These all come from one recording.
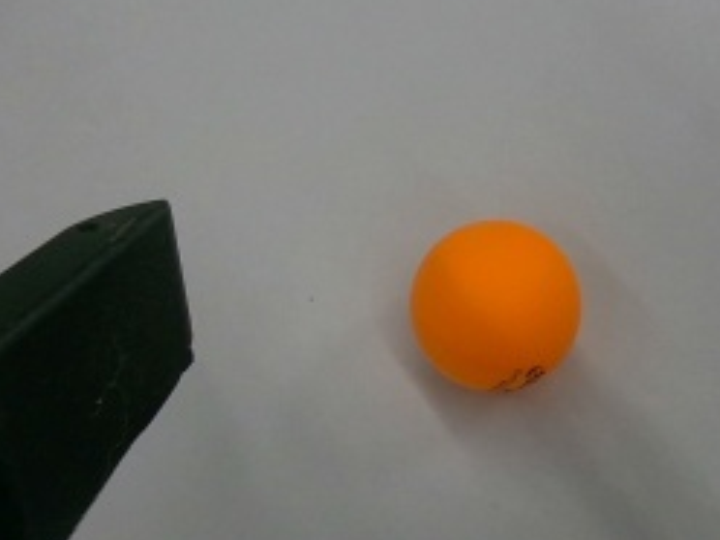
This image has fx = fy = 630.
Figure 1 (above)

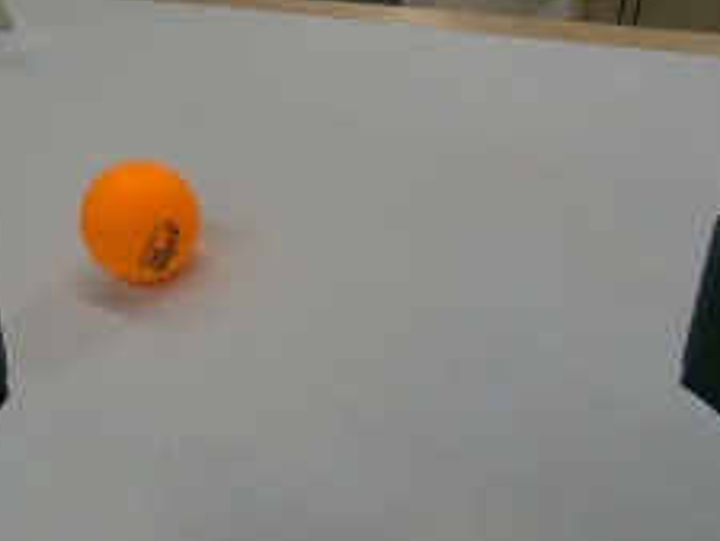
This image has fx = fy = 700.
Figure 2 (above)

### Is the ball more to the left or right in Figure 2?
left

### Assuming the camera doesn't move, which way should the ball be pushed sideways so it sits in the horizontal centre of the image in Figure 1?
left

